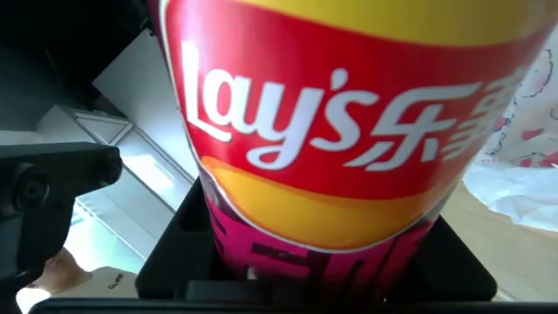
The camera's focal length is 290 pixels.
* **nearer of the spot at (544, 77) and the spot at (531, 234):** The spot at (531, 234)
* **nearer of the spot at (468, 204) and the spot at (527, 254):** The spot at (527, 254)
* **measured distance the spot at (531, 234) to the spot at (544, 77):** 23.7 centimetres
